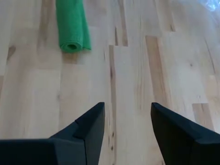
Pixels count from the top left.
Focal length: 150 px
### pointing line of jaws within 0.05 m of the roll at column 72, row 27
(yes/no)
No.

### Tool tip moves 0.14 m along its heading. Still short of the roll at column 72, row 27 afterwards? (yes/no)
Yes.

